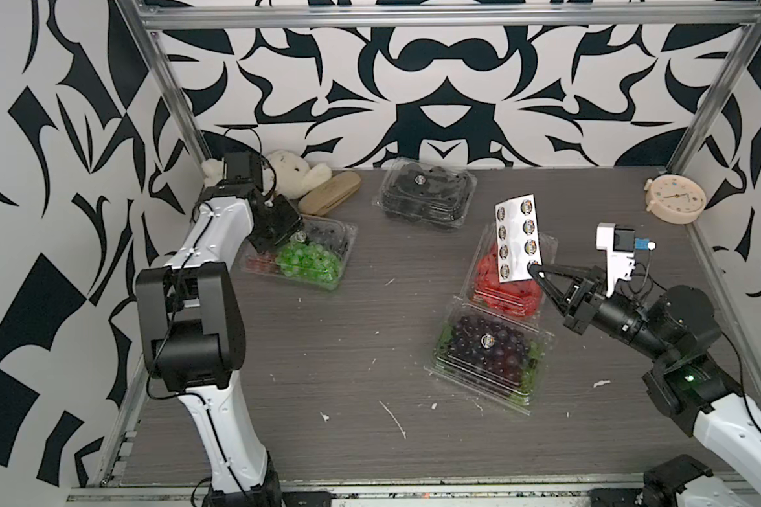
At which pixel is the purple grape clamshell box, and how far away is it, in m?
(502, 359), 0.842 m
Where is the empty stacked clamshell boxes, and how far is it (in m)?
(414, 186), 1.090 m
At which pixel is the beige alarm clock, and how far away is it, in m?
(671, 199), 1.139 m
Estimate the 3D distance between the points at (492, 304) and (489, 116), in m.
0.47
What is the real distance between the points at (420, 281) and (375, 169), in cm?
37.8
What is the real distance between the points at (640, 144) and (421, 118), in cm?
54.5
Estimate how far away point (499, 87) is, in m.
1.10
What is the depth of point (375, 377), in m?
0.90
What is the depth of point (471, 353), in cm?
86.5
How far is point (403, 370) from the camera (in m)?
0.90
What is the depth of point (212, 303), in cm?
52.6
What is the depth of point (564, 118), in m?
1.17
